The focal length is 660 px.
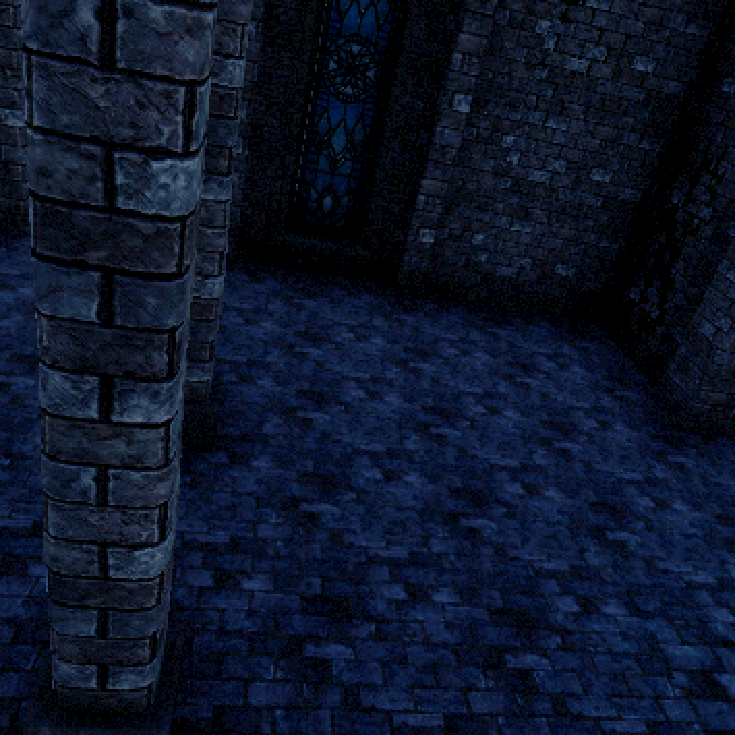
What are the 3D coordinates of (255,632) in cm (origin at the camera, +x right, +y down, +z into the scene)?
(-79, 187, 457)

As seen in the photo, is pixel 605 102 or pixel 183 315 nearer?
pixel 183 315

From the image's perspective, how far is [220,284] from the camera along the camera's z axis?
5521 mm

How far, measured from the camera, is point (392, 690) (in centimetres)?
439

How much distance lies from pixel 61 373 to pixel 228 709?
2.70 metres

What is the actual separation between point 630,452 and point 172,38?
7.32 metres

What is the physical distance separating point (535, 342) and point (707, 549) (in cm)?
438

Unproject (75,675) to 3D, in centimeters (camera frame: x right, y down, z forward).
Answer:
(-143, 151, 316)

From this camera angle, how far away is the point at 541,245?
1080 centimetres

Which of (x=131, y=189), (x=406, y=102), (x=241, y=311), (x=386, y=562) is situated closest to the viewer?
(x=131, y=189)

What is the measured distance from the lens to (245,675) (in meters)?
4.25

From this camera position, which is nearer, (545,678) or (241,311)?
(545,678)

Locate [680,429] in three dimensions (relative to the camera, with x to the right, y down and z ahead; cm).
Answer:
(410, 84, 872)

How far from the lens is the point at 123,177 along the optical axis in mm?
2060

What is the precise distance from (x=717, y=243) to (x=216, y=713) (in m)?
8.44

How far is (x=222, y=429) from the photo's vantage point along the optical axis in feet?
21.6

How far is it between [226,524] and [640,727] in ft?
11.3

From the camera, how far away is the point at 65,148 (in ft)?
6.58

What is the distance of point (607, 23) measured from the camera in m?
9.32

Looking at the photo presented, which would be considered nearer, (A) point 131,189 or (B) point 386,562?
(A) point 131,189

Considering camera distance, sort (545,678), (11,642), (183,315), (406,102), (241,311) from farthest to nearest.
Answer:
(406,102), (241,311), (545,678), (11,642), (183,315)

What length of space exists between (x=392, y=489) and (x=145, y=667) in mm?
3401

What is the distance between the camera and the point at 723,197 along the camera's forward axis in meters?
9.04
